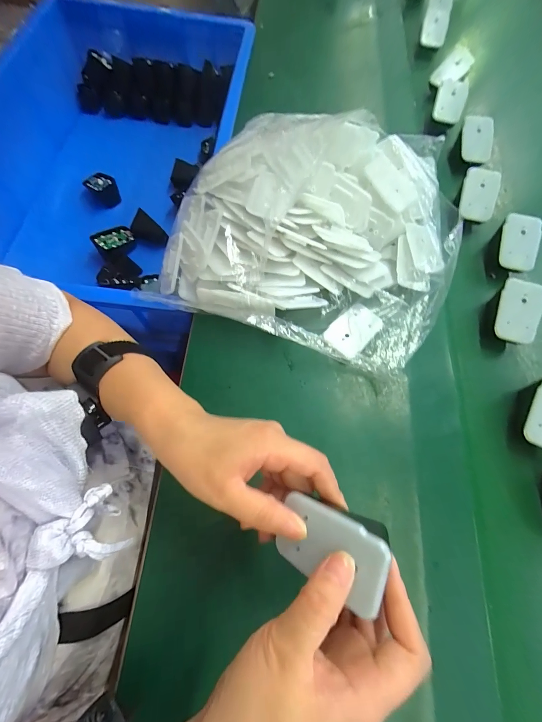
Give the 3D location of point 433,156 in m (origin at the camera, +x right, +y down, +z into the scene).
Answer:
(0.211, -0.266, 0.379)

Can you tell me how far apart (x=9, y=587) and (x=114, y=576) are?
12.1 centimetres

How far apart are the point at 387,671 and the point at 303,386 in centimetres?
21.4

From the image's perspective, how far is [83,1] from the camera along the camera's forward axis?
49.6 cm

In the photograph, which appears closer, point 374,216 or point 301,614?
point 301,614

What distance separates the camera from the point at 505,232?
35.1cm

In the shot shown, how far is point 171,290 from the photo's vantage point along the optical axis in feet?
1.087

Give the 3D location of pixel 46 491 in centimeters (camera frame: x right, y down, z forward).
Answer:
(-13.7, 8.0, 17.9)

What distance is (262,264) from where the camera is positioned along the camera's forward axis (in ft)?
1.052

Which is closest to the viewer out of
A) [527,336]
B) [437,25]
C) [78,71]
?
[527,336]

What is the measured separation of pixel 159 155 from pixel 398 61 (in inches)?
21.84

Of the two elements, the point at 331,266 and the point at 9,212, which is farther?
the point at 9,212

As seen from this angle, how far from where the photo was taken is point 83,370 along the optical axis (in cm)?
23.8

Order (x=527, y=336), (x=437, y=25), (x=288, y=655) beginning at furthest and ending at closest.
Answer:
(x=437, y=25) → (x=527, y=336) → (x=288, y=655)

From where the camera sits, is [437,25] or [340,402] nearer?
[340,402]

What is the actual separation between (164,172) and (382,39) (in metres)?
0.538

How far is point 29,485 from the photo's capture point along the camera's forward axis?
0.561ft

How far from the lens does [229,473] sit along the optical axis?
0.182 metres

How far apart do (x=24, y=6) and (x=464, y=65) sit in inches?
76.50

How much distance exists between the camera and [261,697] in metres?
0.139

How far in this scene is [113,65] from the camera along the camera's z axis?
0.560 metres

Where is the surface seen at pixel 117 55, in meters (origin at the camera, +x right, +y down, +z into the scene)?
(-0.297, -0.590, 0.564)

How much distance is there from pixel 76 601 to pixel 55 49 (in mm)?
972
